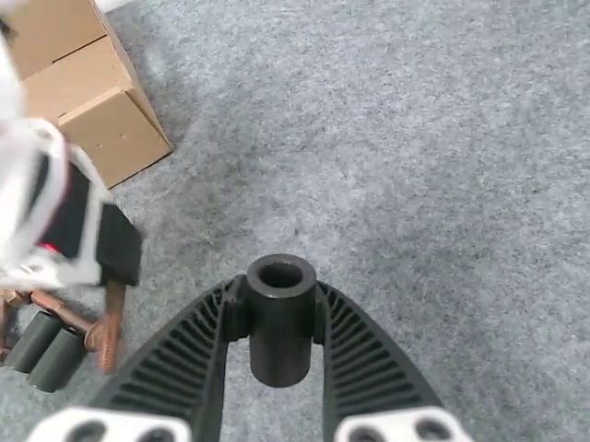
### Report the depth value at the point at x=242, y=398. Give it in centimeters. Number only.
22.7

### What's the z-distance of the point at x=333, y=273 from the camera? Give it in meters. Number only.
0.250

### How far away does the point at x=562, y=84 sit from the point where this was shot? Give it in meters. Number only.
0.281

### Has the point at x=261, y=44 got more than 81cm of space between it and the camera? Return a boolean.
false

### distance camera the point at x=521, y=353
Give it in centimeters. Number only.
21.2

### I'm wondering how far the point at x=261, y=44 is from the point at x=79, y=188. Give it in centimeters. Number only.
24.8

